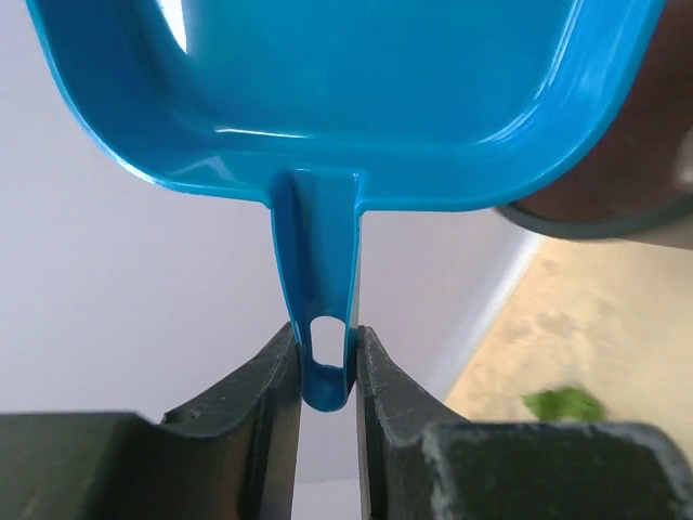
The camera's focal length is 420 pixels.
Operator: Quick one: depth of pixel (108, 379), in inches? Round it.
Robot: around 19 in
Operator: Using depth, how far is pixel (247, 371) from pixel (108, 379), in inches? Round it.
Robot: around 18 in
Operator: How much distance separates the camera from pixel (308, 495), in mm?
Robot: around 674 mm
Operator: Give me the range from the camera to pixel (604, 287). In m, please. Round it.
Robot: around 0.42 m
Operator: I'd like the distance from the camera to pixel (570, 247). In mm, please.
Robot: around 464 mm
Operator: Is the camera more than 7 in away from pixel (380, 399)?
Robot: no
